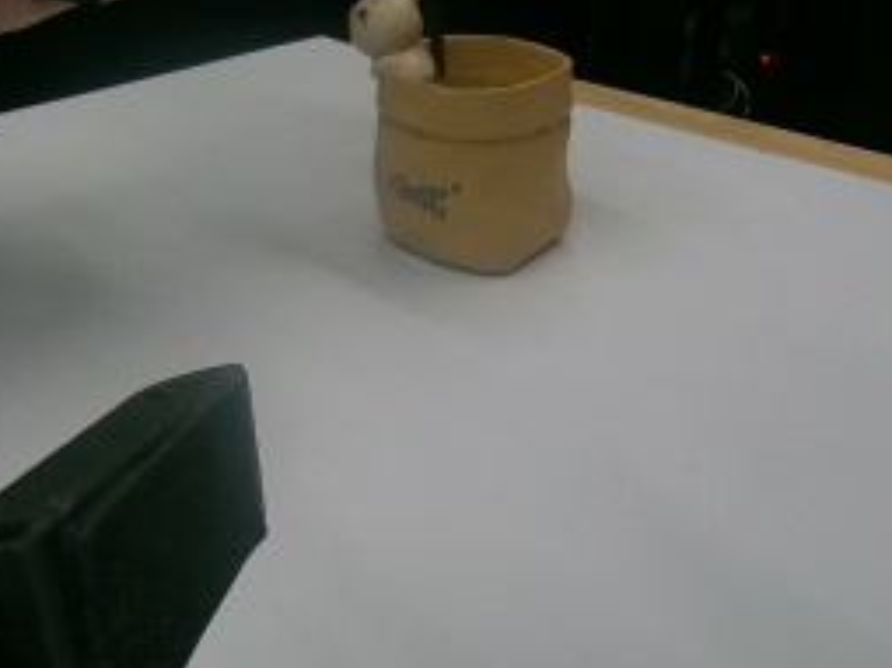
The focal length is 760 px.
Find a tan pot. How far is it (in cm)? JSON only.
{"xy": [473, 127], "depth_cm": 27.7}
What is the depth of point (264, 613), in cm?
18.5
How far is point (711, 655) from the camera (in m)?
0.177
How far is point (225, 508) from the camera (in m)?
0.081
